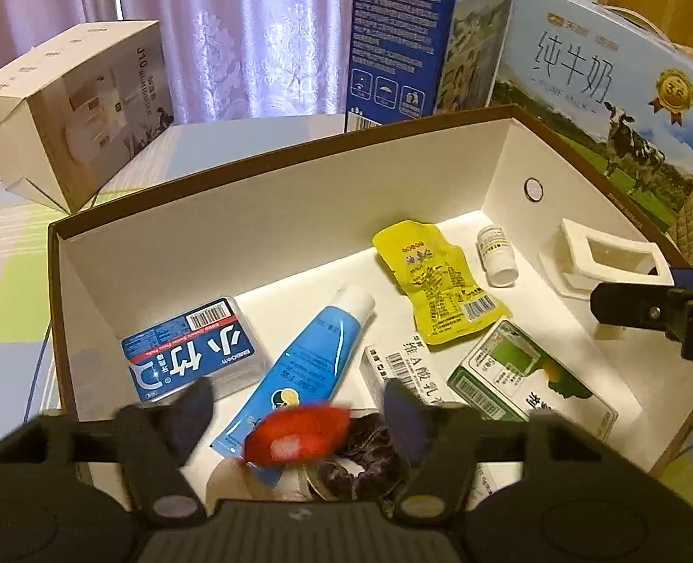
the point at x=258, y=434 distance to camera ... 20.8 centimeters.
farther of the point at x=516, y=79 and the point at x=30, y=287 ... The point at x=516, y=79.
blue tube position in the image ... x=306, y=355
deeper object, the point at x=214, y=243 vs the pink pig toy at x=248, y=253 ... No pink pig toy in view.
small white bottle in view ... Yes.
